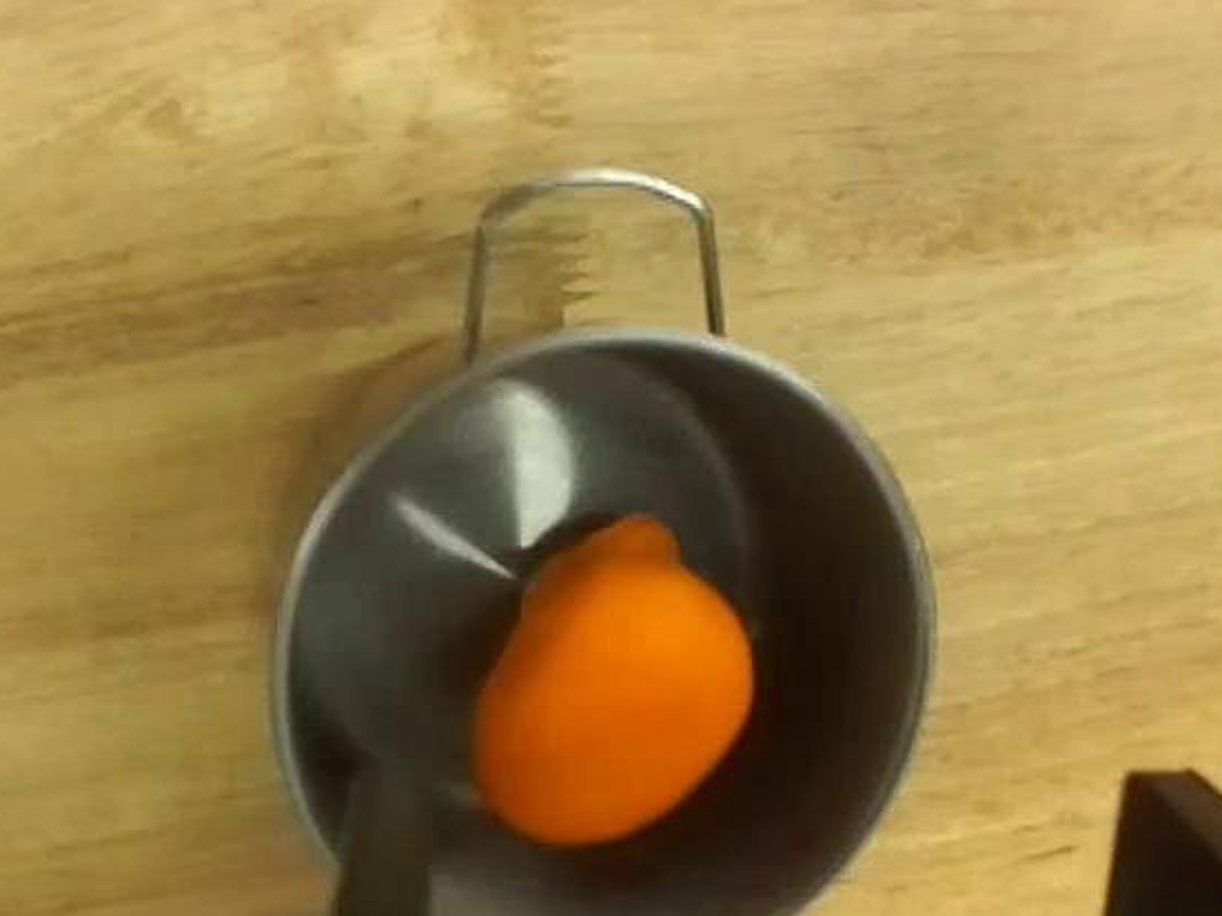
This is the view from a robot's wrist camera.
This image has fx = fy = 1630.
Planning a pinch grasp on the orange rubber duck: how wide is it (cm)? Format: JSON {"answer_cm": 5}
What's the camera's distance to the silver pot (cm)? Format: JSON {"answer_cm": 26}
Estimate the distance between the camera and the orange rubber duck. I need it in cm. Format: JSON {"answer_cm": 26}
